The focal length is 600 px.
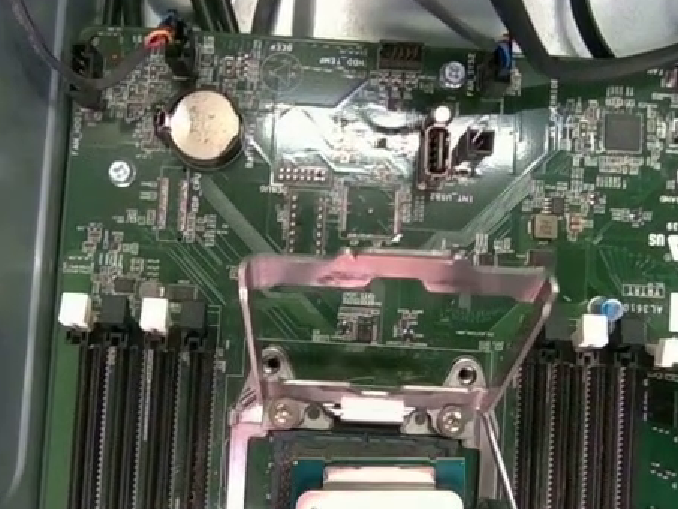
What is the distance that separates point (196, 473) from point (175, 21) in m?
0.123

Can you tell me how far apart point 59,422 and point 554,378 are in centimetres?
14.0

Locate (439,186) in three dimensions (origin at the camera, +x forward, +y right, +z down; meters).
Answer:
(0.176, 0.030, -0.020)

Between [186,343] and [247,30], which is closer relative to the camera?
[186,343]

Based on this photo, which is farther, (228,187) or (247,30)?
(247,30)

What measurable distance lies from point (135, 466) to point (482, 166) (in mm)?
132

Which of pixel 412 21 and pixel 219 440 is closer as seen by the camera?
pixel 219 440

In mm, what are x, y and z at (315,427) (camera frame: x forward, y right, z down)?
(162, -7, 48)

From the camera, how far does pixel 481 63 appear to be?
0.180 m

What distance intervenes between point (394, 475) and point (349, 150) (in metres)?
0.092

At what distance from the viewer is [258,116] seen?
0.177 metres

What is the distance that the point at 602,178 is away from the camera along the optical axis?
177mm

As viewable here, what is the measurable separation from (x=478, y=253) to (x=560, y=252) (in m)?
0.025

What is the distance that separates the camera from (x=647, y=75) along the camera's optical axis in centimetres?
18.1

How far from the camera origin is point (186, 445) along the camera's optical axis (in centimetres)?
16.3

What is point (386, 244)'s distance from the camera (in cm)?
17.4

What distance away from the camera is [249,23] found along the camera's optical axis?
0.196 metres

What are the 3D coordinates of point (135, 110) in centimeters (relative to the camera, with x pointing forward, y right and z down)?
(17.6, -5.9, -4.2)

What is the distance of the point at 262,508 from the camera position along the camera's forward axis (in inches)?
6.41

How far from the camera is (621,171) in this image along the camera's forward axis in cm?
17.8

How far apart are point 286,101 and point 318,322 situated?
6.6 cm
